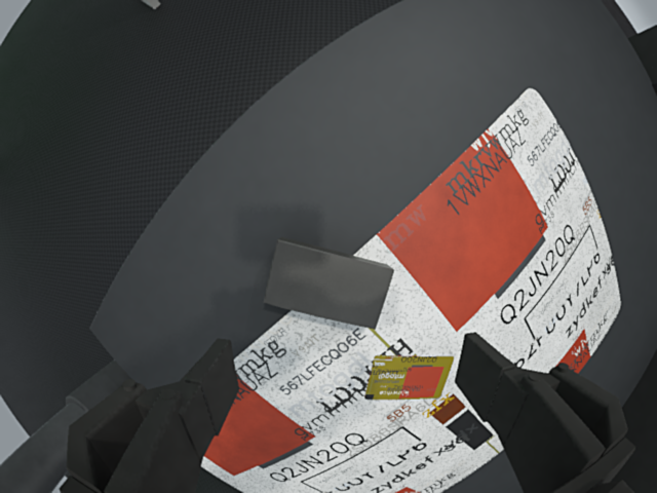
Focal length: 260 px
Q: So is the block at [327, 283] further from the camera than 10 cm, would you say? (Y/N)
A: Y.
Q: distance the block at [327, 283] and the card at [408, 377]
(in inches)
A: 5 in.
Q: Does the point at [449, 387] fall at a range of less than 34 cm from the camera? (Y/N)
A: Y.
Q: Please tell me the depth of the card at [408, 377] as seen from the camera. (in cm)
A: 23 cm.
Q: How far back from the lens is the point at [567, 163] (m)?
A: 0.21 m.
